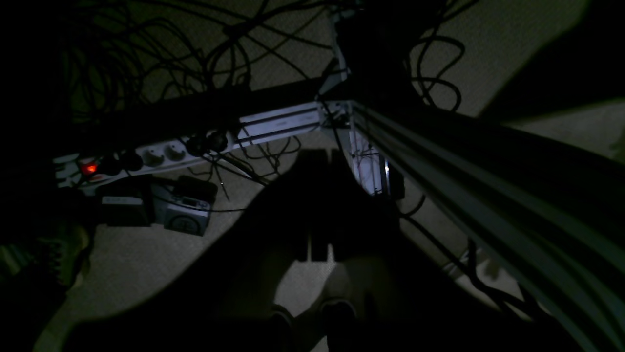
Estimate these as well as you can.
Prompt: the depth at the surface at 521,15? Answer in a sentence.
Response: The surface at 521,15 has a depth from the camera of 60.0 cm.

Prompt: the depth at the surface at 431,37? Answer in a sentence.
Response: The surface at 431,37 has a depth from the camera of 60.2 cm.

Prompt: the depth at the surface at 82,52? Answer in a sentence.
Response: The surface at 82,52 has a depth from the camera of 49.5 cm.

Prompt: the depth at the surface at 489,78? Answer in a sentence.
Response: The surface at 489,78 has a depth from the camera of 65.8 cm.

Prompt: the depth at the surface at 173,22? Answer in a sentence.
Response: The surface at 173,22 has a depth from the camera of 49.4 cm.

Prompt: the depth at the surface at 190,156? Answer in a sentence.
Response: The surface at 190,156 has a depth from the camera of 51.4 cm.

